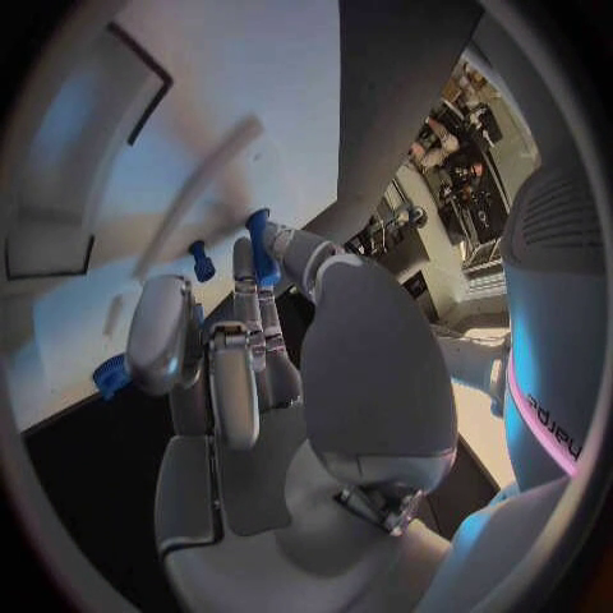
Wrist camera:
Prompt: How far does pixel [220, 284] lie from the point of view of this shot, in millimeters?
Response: 189 mm

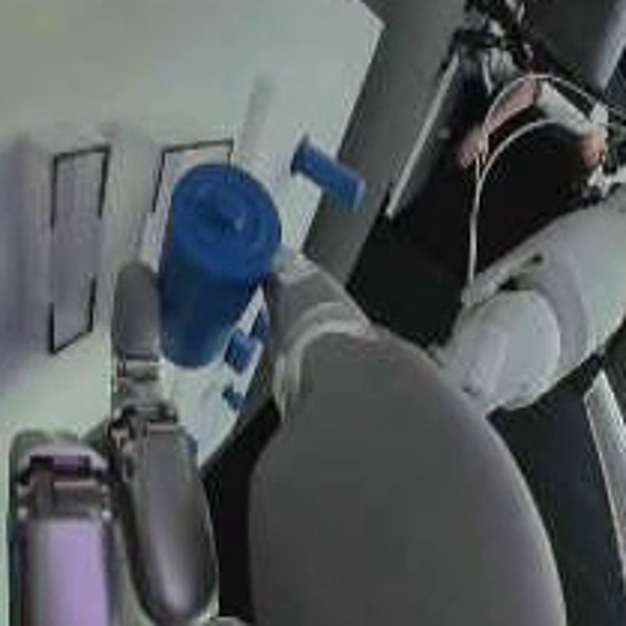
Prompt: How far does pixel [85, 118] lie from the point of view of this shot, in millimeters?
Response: 98 mm

